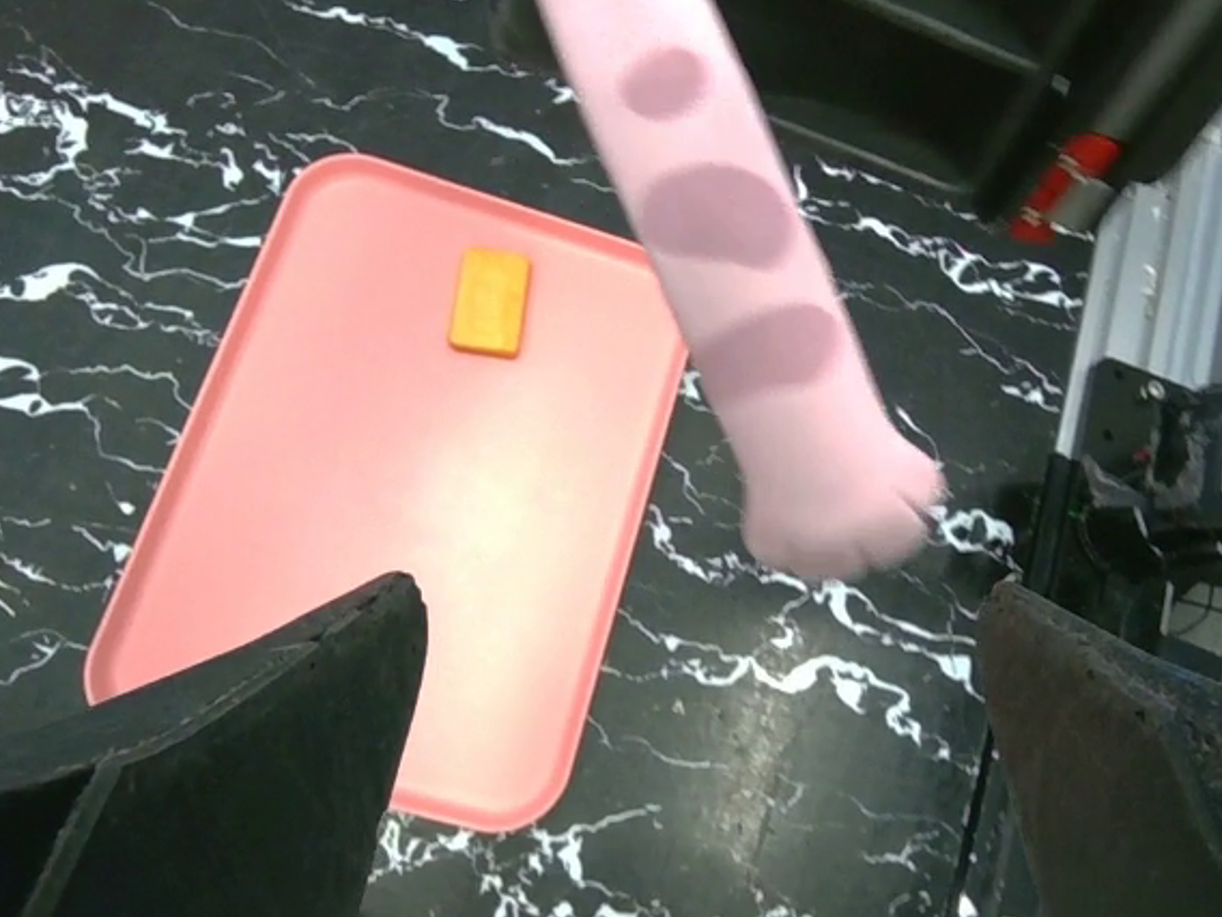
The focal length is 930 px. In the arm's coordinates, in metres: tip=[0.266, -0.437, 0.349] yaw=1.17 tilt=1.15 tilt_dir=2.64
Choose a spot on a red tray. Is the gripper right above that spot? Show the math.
Red tray: at (384, 450)
Spot straight below the gripper: (563, 685)
Offset right in the picture ≈ -0.093 m
Offset up in the picture ≈ 0.113 m
Picture right, in the arm's axes = (cos(yaw), sin(yaw)) = (cos(1.17), sin(1.17)) = (0.390, 0.921)
Picture up, in the arm's axes = (-sin(yaw), cos(yaw)) = (-0.921, 0.390)
Move = offset right * picture right + offset up * picture up = -0.093 * (0.390, 0.921) + 0.113 * (-0.921, 0.390) = (-0.140, -0.042) m
Goal = tip + move = (0.266, -0.437) + (-0.140, -0.042) = (0.126, -0.479) m
Distance to move = sqrt((-0.140)^2 + (-0.042)^2) = 0.146 m
Lined up (within 0.02 m)? 0.146 >= 0.02, so no
